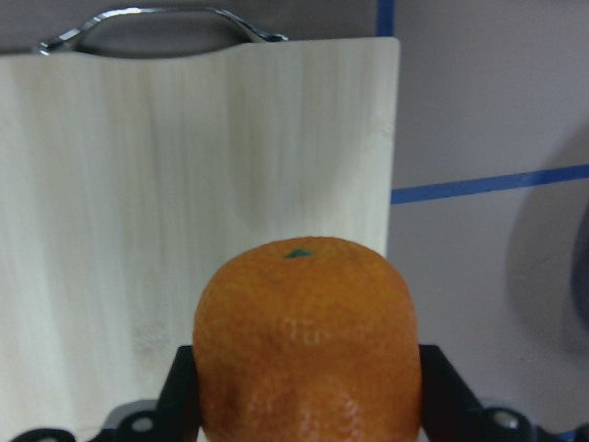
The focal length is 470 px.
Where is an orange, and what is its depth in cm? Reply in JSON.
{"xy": [306, 336], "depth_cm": 13.0}
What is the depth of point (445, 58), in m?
0.275
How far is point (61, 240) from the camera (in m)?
0.245
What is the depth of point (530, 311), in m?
0.351
